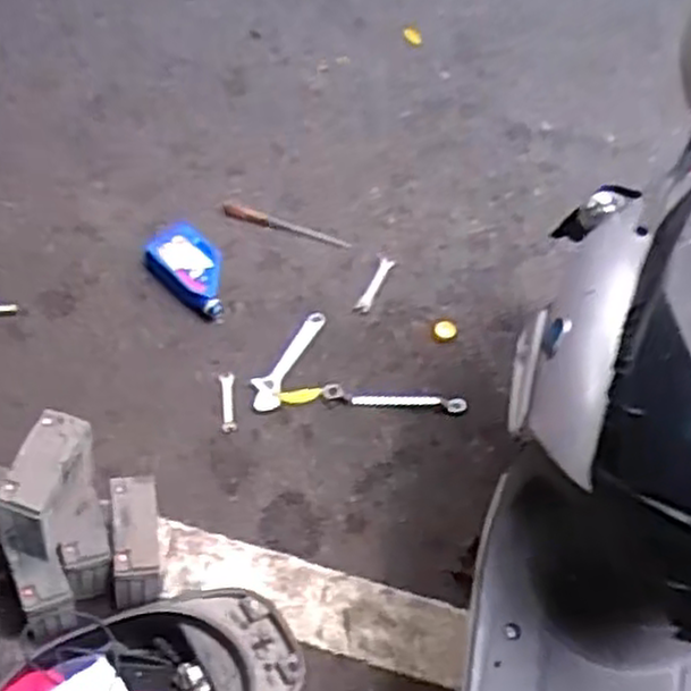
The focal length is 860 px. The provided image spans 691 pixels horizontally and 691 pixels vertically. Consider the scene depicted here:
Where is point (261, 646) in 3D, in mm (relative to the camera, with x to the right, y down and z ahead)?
(-135, 488, 1332)

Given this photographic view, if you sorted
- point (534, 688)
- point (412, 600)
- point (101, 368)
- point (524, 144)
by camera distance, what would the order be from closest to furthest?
1. point (534, 688)
2. point (412, 600)
3. point (101, 368)
4. point (524, 144)

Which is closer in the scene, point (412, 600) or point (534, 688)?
point (534, 688)

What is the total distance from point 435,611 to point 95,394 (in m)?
0.810

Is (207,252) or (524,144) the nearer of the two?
(207,252)

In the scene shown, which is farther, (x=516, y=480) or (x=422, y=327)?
(x=422, y=327)

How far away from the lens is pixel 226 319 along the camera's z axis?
6.134ft

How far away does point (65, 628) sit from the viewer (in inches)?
49.25

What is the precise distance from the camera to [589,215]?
4.844 ft

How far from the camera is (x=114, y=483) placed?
140.3 cm

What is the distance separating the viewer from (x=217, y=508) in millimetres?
1586

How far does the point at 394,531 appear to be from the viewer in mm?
1638

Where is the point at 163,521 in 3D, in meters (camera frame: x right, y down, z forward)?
(-0.339, 0.327, 1.545)

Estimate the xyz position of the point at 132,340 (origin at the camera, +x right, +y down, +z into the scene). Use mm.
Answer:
(-452, -7, 1799)

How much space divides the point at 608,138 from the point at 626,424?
165.4cm

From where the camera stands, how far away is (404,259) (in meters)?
2.146

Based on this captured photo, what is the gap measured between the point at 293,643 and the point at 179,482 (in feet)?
1.331

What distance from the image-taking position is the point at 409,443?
1.766 meters

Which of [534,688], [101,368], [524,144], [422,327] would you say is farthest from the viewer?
[524,144]

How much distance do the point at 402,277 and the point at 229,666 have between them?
1.052 m

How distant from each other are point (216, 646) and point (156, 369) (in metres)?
0.659

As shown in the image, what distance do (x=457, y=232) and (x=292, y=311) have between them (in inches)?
22.43

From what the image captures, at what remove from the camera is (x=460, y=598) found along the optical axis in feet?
5.099
